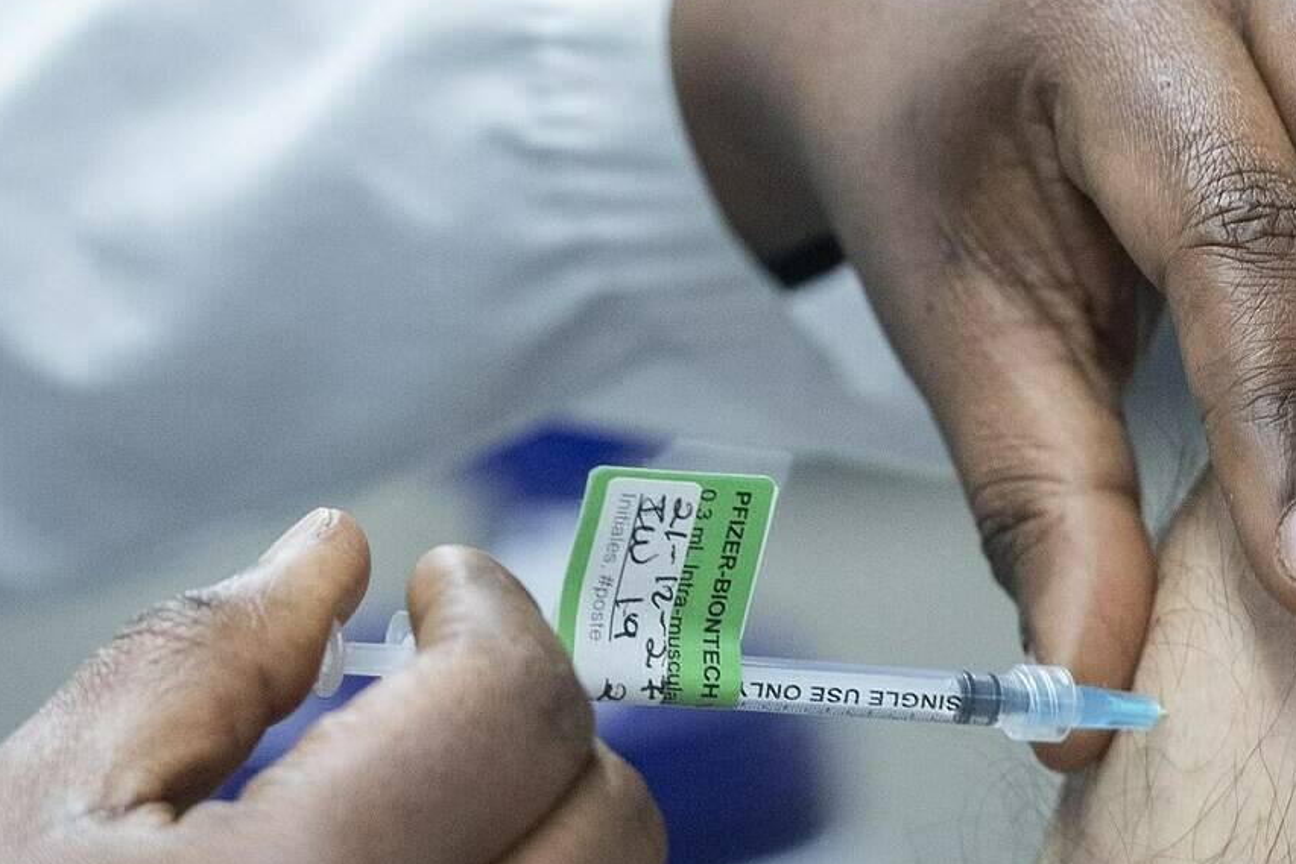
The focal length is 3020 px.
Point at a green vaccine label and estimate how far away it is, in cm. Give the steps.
Position in the image: (663, 583)
Edges: (634, 700), (693, 472)
Size in pixels = √((693 - 634)² + (700 - 472)²) = 236 px
Physical size ≈ 3.0 cm
Depth = focal length × physical size / size in pixels = 3020 × 3.0 / 236 = 38.4 cm
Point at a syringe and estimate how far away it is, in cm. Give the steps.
Position in the image: (860, 688)
Edges: (328, 653), (1158, 711)
Size in pixels = √((1158 - 328)² + (711 - 653)²) = 832 px
Physical size ≈ 11.2 cm
Depth = focal length × physical size / size in pixels = 3020 × 11.2 / 832 = 40.7 cm
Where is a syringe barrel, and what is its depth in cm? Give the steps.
Position in the image: (862, 691)
Edges: (743, 682), (989, 703)
Size in pixels = √((989 - 743)² + (703 - 682)²) = 247 px
Physical size ≈ 3.3 cm
Depth = focal length × physical size / size in pixels = 3020 × 3.3 / 247 = 40.3 cm
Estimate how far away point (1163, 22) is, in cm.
44.7
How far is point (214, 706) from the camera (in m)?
0.363
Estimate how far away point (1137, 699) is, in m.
0.421
